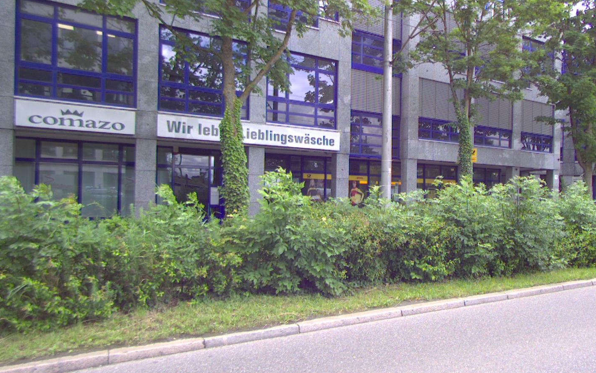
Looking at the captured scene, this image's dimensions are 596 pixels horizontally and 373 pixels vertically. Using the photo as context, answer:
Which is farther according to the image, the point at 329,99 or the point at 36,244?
the point at 329,99

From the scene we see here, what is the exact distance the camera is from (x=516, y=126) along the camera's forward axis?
72.4 feet

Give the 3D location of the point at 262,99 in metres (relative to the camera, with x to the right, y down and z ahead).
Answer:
(-1.28, -3.13, 15.72)

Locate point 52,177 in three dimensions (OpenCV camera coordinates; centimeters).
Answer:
(-847, -31, 1540)

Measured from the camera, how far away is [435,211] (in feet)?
23.0

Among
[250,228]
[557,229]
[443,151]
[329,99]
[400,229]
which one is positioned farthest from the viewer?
[443,151]

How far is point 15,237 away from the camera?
4506 millimetres

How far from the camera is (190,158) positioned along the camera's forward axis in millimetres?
17294

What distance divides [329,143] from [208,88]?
4.97 metres

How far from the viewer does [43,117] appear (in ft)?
41.8

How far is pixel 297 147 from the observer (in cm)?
1647

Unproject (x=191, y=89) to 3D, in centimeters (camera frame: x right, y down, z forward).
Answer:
(-362, -321, 1479)

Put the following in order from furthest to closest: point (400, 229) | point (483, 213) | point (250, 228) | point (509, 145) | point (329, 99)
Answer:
point (509, 145) → point (329, 99) → point (483, 213) → point (400, 229) → point (250, 228)

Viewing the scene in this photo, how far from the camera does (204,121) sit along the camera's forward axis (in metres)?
14.7

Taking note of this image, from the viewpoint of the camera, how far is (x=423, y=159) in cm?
2254

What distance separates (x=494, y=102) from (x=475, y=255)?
17286 millimetres

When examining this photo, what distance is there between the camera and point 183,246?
521cm

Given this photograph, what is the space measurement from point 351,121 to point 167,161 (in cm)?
779

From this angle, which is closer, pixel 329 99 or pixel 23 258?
pixel 23 258

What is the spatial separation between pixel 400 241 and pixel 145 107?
34.6ft

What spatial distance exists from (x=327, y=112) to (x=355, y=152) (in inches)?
91.0

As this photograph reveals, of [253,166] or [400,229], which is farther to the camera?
[253,166]

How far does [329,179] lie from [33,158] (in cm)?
1057
